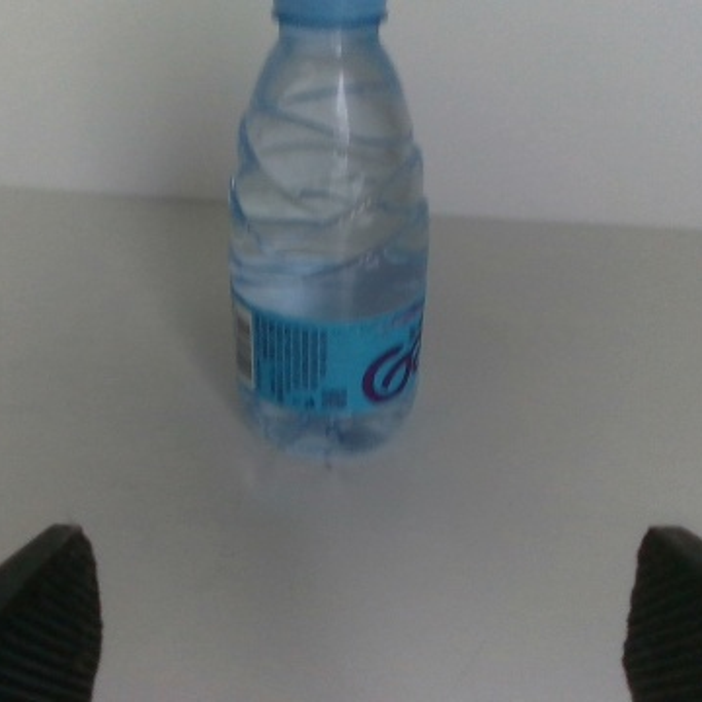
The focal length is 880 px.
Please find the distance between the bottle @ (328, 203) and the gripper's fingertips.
About 16.5cm
